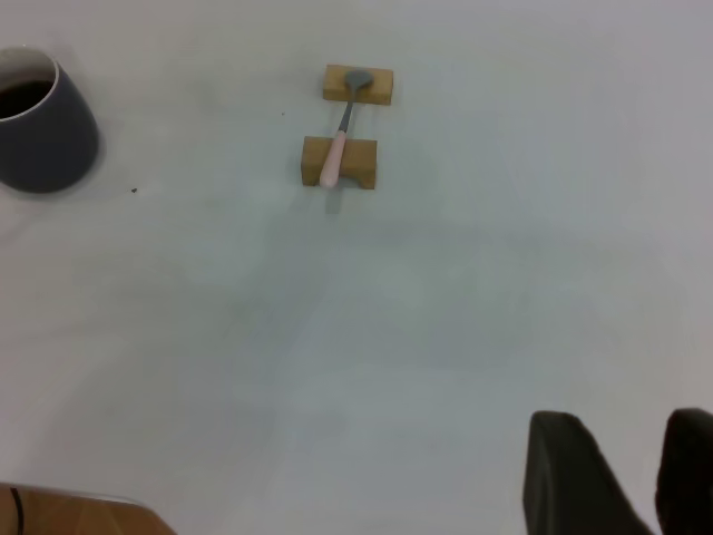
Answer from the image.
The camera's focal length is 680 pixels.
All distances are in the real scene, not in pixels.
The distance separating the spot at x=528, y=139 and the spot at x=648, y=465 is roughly 0.277m.
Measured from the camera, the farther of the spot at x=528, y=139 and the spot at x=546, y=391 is the spot at x=528, y=139.
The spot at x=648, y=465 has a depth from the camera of 0.451m.
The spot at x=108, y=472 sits 0.445m from the camera.
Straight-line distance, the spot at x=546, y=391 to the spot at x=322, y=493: 0.169m.
